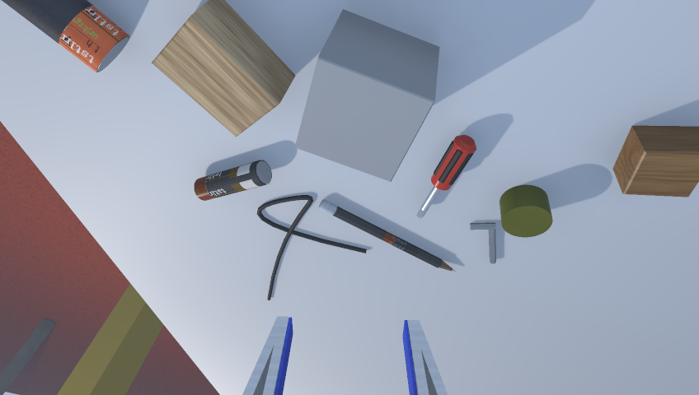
How far must I push the gripper forward so the fingertips line up with the screwdriver at (449, 168)? 18.5 centimetres
How far must I push the gripper forward so the fingertips line up with the block at (225, 67)? 17.0 centimetres
How far must I push the gripper forward so the fingertips line up with the cylinder at (525, 211)? 17.8 centimetres
How far must I push the gripper forward so the fingertips line up with the battery at (233, 180)? 22.1 centimetres
How far must I push the gripper forward so the fingertips line up with the cube at (368, 95)? 13.1 centimetres
How far must I push the gripper forward so the fingertips line up with the block at (659, 161)? 14.7 centimetres
